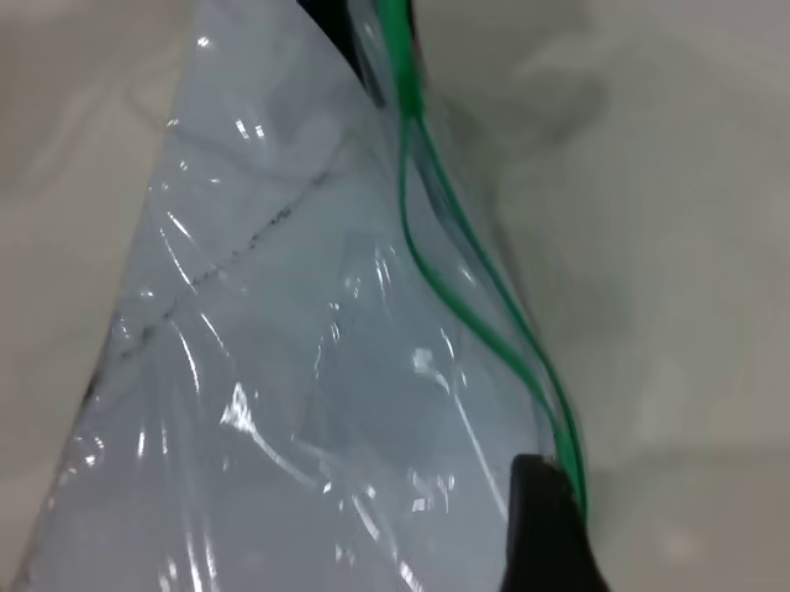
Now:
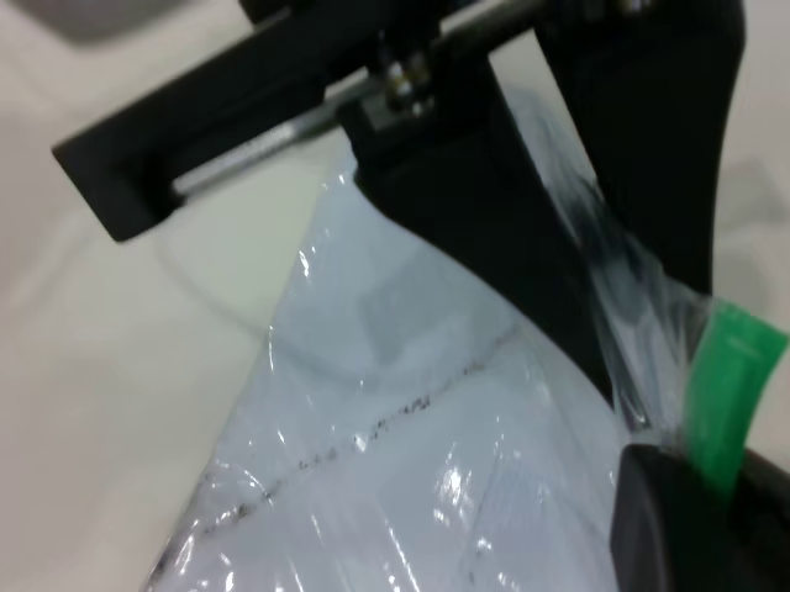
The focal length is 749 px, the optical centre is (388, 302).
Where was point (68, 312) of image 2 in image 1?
[96, 244]
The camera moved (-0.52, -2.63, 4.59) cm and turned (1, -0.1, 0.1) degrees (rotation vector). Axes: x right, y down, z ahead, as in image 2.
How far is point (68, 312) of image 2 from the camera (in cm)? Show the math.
Match in image 1: (96, 244)
Lens distortion: small
With the camera's turn undone = (96, 244) rotated by (-1, 0.1, -0.1) degrees = (98, 258)
Parallax in y = 258 - 312 = -54 px
Pixels from centre = 258 - 302 = -44 px
Depth = (focal length * move down - pixels from centre * move ahead) / parallax = (749 * (-2.63) - (-44) * 4.59) / (-54) = (-1969.87 - (-201.96)) / (-54) = -1767.91 / (-54) = 32.7 cm
